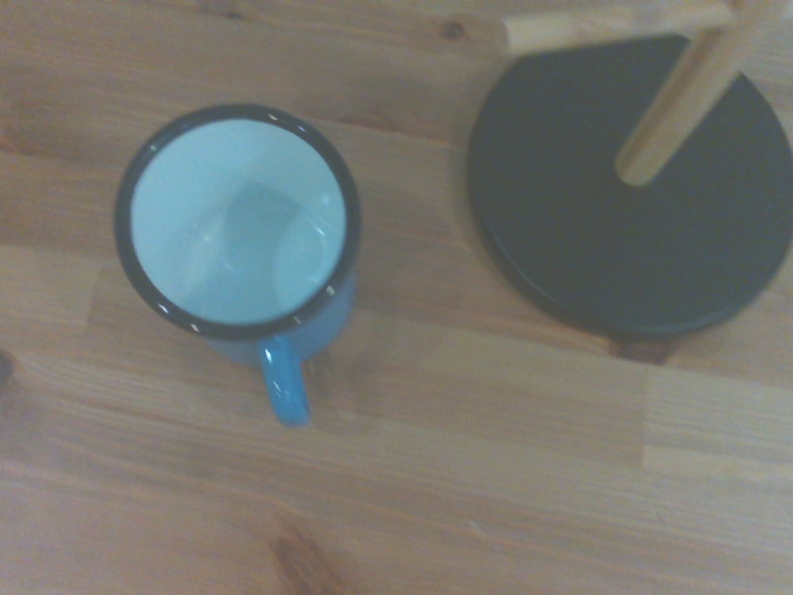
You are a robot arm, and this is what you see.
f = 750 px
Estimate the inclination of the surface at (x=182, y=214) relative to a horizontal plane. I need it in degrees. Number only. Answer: 86
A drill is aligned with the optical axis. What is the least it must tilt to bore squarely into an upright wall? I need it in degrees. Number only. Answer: 75
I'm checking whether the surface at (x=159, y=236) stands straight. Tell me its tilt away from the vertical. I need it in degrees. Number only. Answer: 5
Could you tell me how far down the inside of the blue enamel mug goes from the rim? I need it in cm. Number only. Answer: 7
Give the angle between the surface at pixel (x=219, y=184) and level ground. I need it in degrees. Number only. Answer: 83
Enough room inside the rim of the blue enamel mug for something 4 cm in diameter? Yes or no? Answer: Yes
